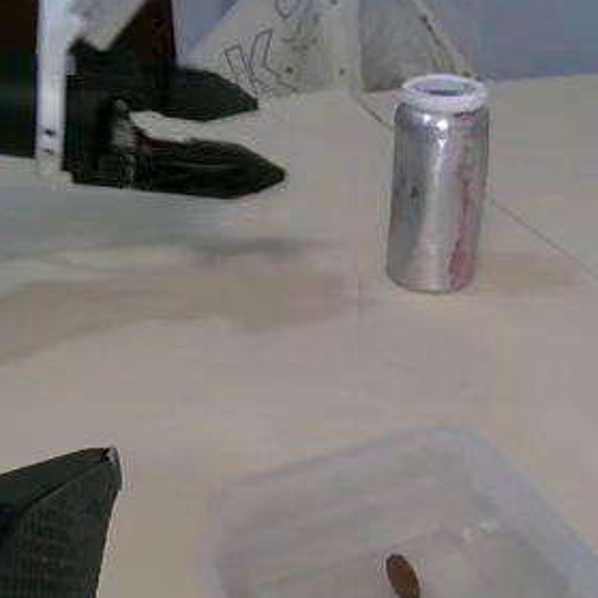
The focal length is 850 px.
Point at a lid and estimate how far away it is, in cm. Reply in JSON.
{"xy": [446, 95], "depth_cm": 44.6}
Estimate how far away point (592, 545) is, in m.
0.33
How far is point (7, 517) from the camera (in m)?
0.07
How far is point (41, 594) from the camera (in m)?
0.08
